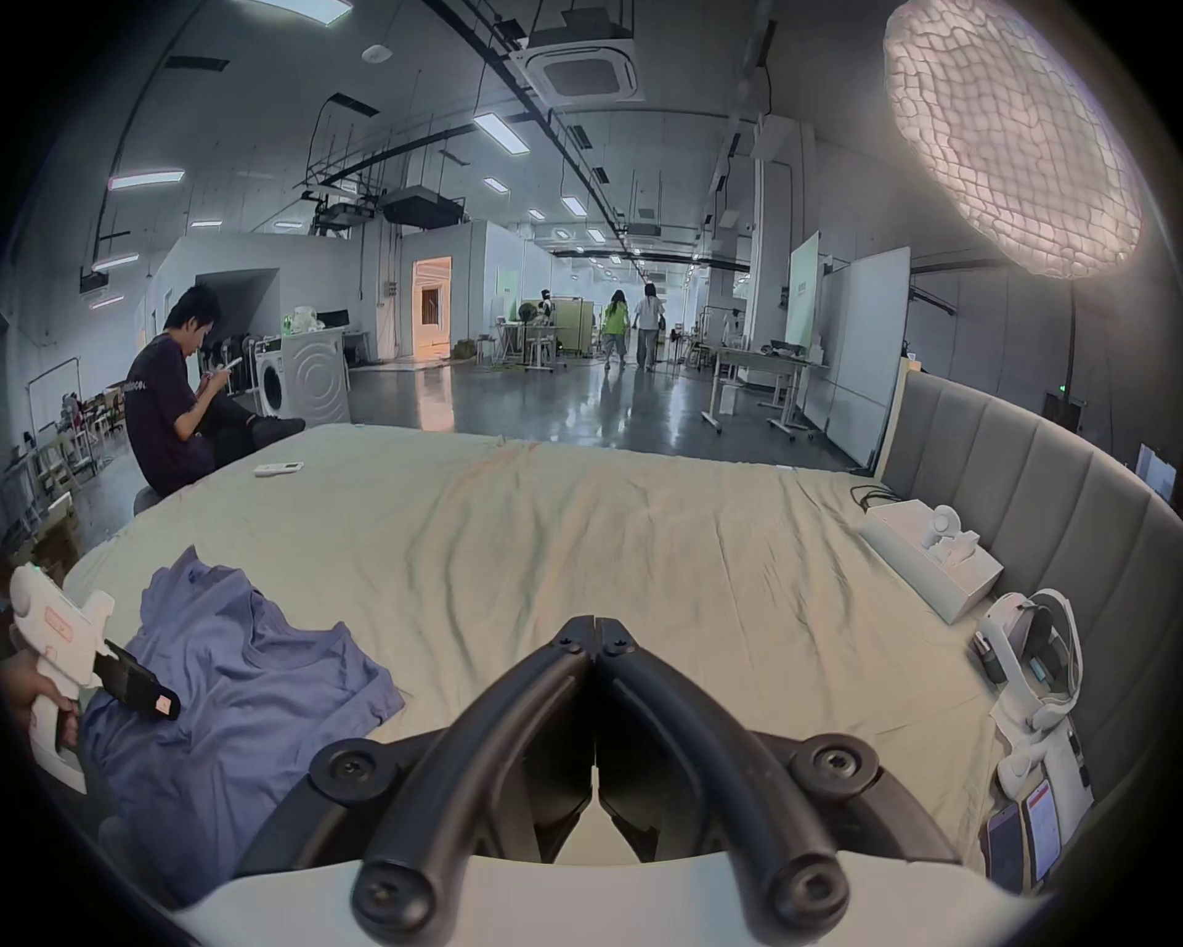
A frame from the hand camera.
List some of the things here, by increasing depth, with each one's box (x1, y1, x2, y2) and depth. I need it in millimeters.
white washing machine: [256, 329, 351, 427], 1952 mm
white board: [805, 247, 910, 466], 2270 mm
grey folding table: [701, 346, 825, 441], 2869 mm
white board: [784, 232, 819, 350], 3138 mm
ceiling air conditioner: [377, 186, 464, 230], 4857 mm

